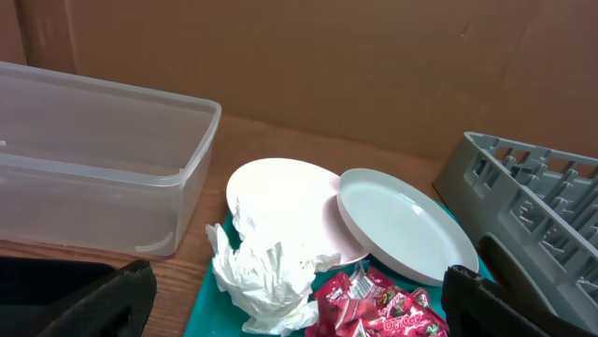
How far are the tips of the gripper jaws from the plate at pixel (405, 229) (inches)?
12.6 in.
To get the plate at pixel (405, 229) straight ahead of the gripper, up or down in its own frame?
Down.
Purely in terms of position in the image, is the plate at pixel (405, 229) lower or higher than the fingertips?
Higher.
